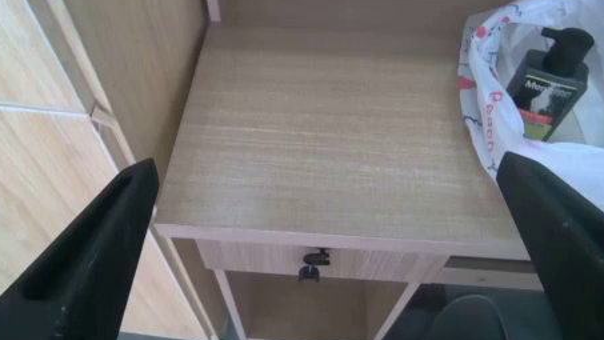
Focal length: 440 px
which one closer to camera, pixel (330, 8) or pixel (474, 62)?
Pixel (474, 62)

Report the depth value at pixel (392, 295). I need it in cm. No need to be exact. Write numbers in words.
Seventy-three centimetres

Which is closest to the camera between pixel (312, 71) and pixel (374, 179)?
Pixel (374, 179)

